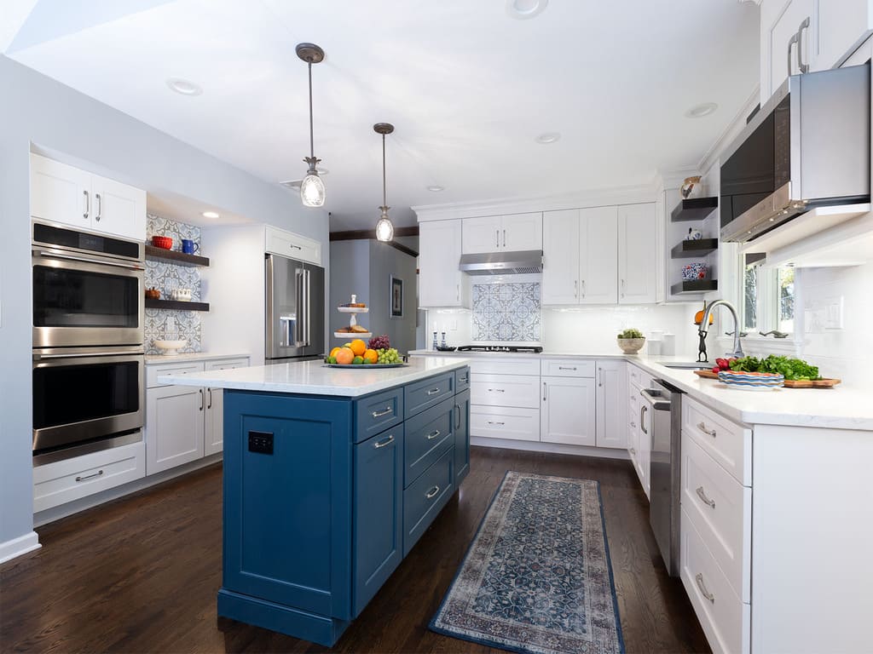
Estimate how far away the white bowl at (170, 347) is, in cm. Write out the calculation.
Opposite edges: (153, 344), (186, 343)
Physical size: about 27.6 cm
Size in pixels = sqrt((186 - 153)^2 + (344 - 343)^2) = 33 px
Focal length: about 440 px
Distance = focal length * physical size / size in pixels = 440 * 27.6 / 33 = 368.0 cm
